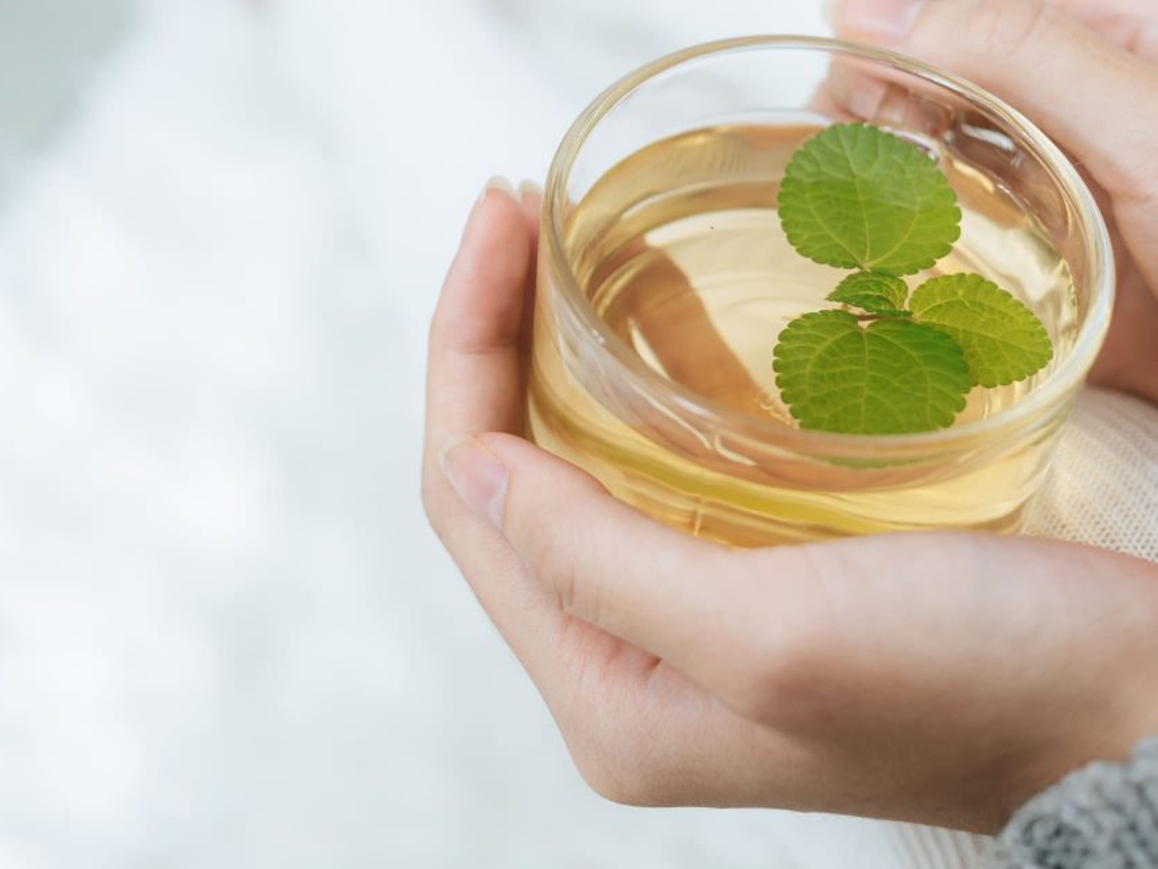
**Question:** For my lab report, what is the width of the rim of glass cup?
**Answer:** 83 millimeters

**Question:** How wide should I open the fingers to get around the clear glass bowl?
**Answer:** 88 millimeters

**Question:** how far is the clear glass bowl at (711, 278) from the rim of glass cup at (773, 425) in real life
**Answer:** 55 millimeters

